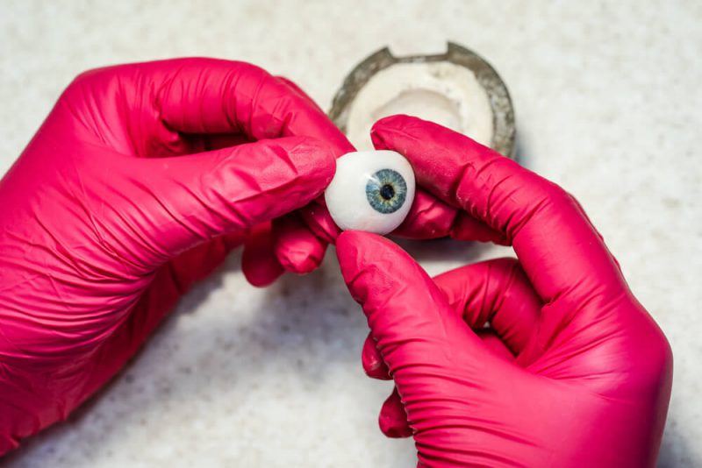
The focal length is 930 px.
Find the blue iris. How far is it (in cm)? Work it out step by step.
Pixel: (386, 191)
Edge pixels: (384, 213), (388, 169)
Size in pixels = √((388 − 384)² + (213 − 169)²) = 44 px
True size ≈ 1.1 cm
Distance = focal length × true size / size in pixels = 930 × 1.1 / 44 = 23.3 cm
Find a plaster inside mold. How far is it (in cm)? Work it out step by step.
Pixel: (422, 100)
Edge pixels: (350, 105), (489, 98)
Size in pixels = √((489 − 350)² + (105 − 98)²) = 139 px
True size ≈ 4.3 cm
Distance = focal length × true size / size in pixels = 930 × 4.3 / 139 = 28.8 cm
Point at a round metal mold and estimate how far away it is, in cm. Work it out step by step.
Pixel: (450, 56)
Edge pixels: (347, 75), (510, 102)
Size in pixels = √((510 − 347)² + (102 − 75)²) = 165 px
True size ≈ 5.0 cm
Distance = focal length × true size / size in pixels = 930 × 5.0 / 165 = 28.2 cm
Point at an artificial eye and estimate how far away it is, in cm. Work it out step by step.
Pixel: (370, 191)
Edge pixels: (330, 213), (411, 169)
Size in pixels = √((411 − 330)² + (213 − 169)²) = 92 px
True size ≈ 2.4 cm
Distance = focal length × true size / size in pixels = 930 × 2.4 / 92 = 24.3 cm
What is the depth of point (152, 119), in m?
0.27
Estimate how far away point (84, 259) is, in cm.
24.6
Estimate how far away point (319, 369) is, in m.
0.29
